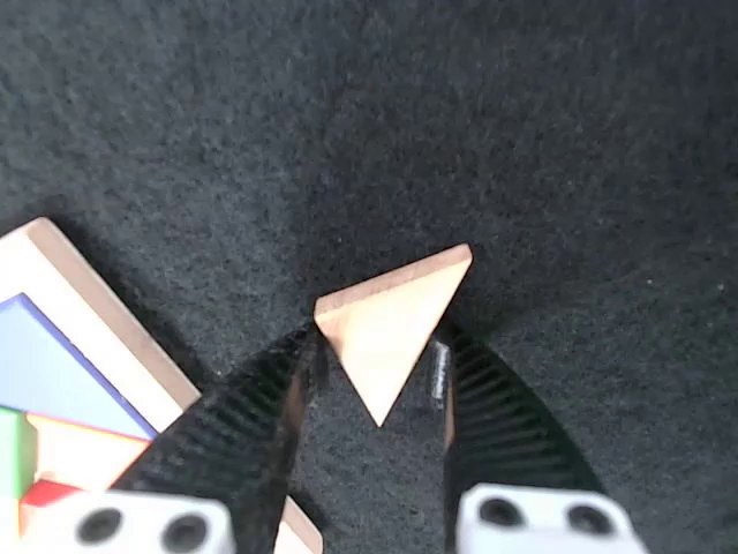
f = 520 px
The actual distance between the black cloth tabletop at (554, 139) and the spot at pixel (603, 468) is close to 96 millimeters.
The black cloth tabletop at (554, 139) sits 101 millimeters from the camera.
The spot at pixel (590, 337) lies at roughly 123 millimeters from the camera.
